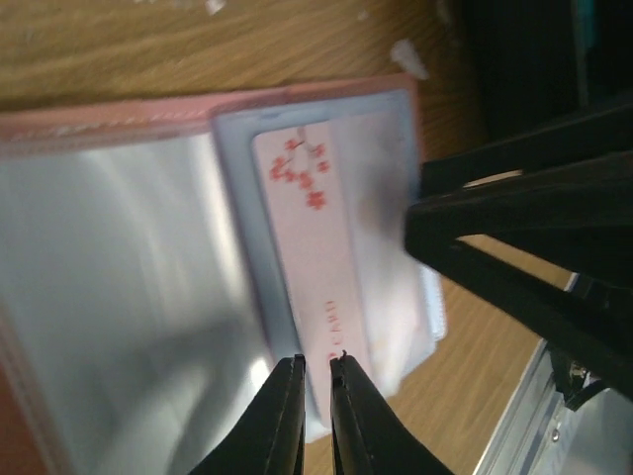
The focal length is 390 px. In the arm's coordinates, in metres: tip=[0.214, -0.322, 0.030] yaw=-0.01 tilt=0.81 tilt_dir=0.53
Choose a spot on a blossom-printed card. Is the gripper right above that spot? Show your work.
Blossom-printed card: pixel (295, 157)
Going straight down, the gripper lands at: (267, 357)
Gap right in the image ~ 0.007 m
Gap up in the image ~ 0.057 m
Image right, in the arm's axes = (cos(yaw), sin(yaw)) = (cos(-0.01), sin(-0.01)) = (1.000, -0.010)
Image up, in the arm's axes = (-sin(yaw), cos(yaw)) = (0.010, 1.000)
Move = gap right * image right + gap up * image up = 0.007 * (1.000, -0.010) + 0.057 * (0.010, 1.000) = (0.008, 0.057) m
Goal = tip + move = (0.214, -0.322) + (0.008, 0.057) = (0.222, -0.265) m
Length of the move = sqrt(0.008**2 + 0.057**2) = 0.058 m
Lined up (within 0.02 m)? 0.058 >= 0.02, so no
